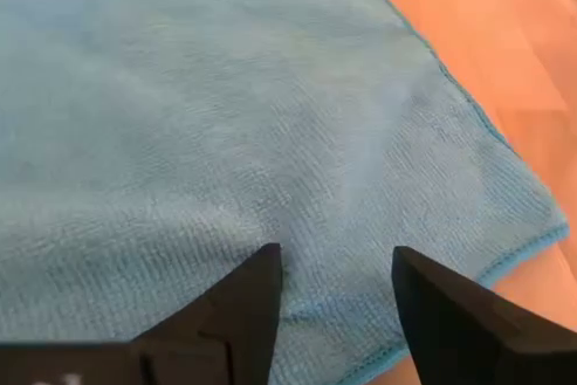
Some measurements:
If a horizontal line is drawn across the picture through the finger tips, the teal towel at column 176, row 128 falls above it.
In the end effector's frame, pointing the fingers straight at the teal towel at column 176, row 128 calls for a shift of 5.2 cm to the left and 3.6 cm up.
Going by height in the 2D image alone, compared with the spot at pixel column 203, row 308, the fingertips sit higher.
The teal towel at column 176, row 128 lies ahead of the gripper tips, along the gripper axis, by 2.6 cm.
